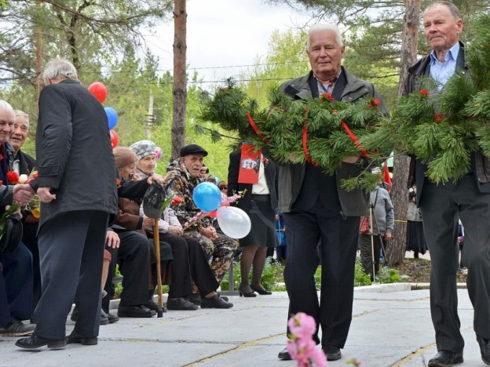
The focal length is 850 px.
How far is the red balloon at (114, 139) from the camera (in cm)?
1025.0
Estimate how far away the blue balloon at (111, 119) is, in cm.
1025.8
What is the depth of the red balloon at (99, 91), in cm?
1031.2
